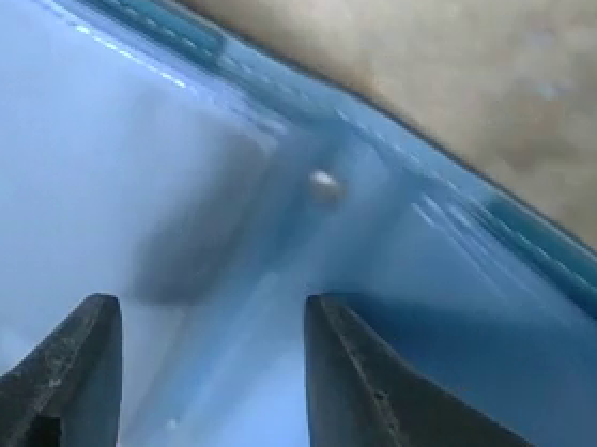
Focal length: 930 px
> distance from camera to the card holder at (5, 182)?
~15.4 centimetres
> If you stretched a string from the spot at pixel (521, 90) straight to the card holder at (5, 182), how long would it be?
~8.5 centimetres
> Camera distance of the spot at pixel (339, 60)?
~13.0 centimetres
> Who's farther from the camera here, the spot at pixel (565, 324) or the spot at pixel (65, 407)?
the spot at pixel (565, 324)
> As seen in the photo, which lies farther from the camera: the spot at pixel (521, 90) or the spot at pixel (204, 364)?
the spot at pixel (204, 364)
> What distance is the spot at pixel (135, 58) from the camera at?
~13.1 centimetres
> What distance separates the spot at pixel (589, 103) from the camera?
~11.6 centimetres
> How far is the spot at pixel (339, 60) from the spot at pixel (565, 324)?
~4.7 centimetres
